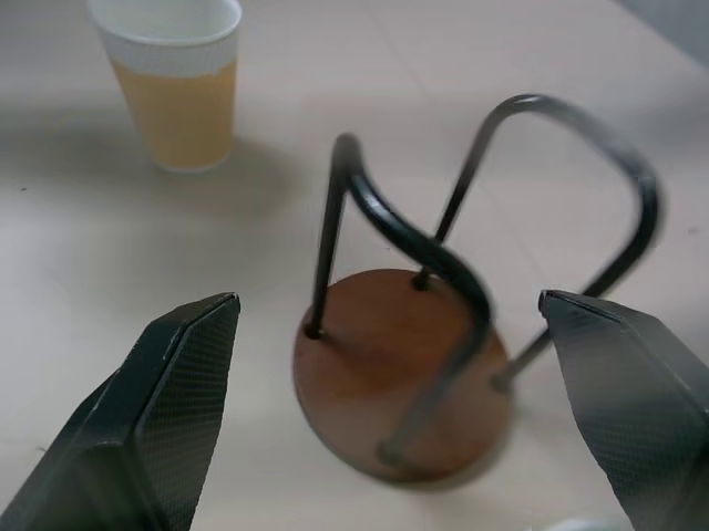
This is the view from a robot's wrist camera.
Q1. How far is pixel (x=334, y=339) from where the picture was taken? Give it in centimeters.
A1. 21.6 centimeters

Q2. How far back from the lens is pixel (x=228, y=108)? Give it in centimeters.
A2. 26.0 centimeters

Q3. What distance separates pixel (x=346, y=353) from pixel (x=419, y=482)? Give it in centimeters.
A3. 6.5 centimeters

Q4. How far from the camera would you say pixel (x=346, y=353) is? Give it in centimeters.
A4. 21.3 centimeters

